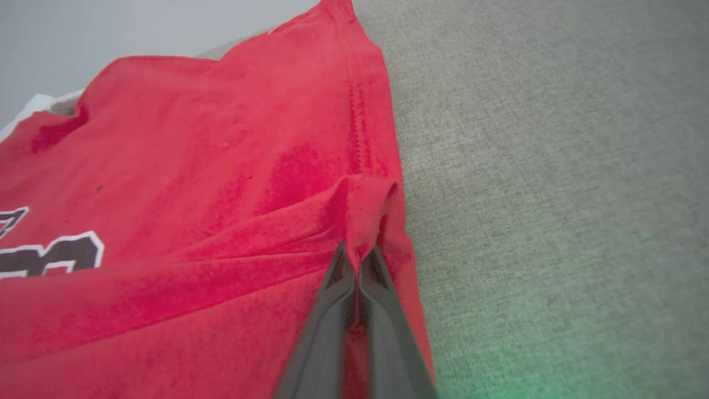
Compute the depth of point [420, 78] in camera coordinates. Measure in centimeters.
14.4 centimeters
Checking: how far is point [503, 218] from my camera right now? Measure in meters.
0.097 meters
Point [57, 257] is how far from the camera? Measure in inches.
5.0 inches
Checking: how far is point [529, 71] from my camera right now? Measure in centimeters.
13.0 centimeters
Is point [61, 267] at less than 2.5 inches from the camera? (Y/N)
N
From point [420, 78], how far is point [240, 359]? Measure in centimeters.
14.8 centimeters
